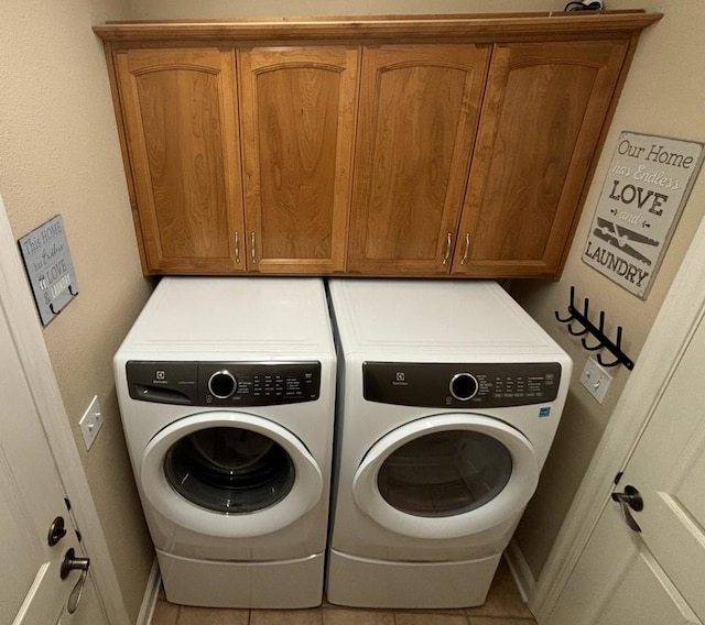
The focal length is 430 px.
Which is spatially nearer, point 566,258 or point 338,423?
point 338,423

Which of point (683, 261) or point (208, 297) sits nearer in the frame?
point (683, 261)

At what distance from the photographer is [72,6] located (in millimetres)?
1084

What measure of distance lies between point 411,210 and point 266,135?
55 cm

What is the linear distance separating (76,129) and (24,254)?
44cm

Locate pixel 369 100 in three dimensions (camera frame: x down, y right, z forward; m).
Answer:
(-0.66, 0.05, 1.33)

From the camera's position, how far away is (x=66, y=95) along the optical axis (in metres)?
1.06

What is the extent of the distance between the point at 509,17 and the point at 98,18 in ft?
3.93

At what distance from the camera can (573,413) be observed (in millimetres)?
1508

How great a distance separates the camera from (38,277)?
901mm

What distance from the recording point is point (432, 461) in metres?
1.45

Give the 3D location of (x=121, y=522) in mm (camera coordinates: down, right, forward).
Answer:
(674, -741, 1372)

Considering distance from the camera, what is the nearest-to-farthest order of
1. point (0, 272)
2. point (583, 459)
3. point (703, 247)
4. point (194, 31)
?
1. point (0, 272)
2. point (703, 247)
3. point (194, 31)
4. point (583, 459)

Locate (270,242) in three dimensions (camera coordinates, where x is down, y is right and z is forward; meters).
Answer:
(-0.25, -0.30, 1.55)

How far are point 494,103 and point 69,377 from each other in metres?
1.43

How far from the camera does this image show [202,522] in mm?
1342

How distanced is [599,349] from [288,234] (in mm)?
1110

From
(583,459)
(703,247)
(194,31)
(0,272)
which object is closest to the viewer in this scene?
(0,272)

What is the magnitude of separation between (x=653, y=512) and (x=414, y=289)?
0.96 metres

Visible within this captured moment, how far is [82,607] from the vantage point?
1.11 m

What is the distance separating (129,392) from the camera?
115 cm

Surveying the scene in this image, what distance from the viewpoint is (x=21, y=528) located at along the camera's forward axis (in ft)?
2.72

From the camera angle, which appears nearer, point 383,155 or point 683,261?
point 683,261
